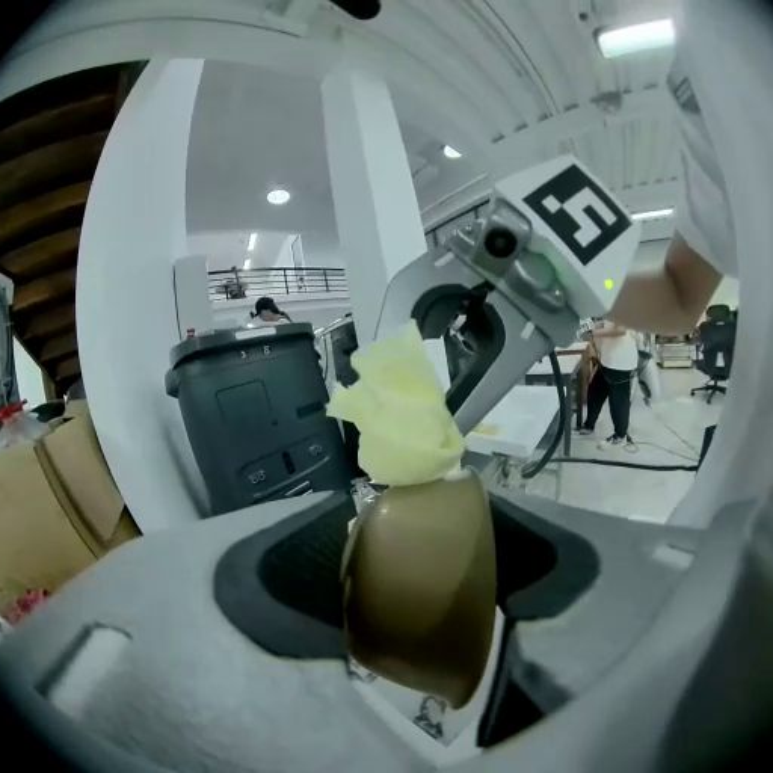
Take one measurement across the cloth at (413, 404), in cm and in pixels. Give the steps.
Real span ≈ 3.7 cm
Edges: (358, 429), (444, 392)
Span in pixels = √((444 - 358)² + (429 - 392)²) = 94 px
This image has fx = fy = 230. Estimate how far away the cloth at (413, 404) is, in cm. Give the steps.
Distance = focal length × real span / span in pixels = 230 × 3.7 / 94 = 9.1 cm
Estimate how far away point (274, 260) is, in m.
4.962
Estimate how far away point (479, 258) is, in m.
0.123
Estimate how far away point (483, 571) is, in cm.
7.6
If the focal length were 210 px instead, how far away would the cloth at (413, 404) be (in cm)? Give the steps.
Distance = focal length × real span / span in pixels = 210 × 3.7 / 94 = 8.3 cm
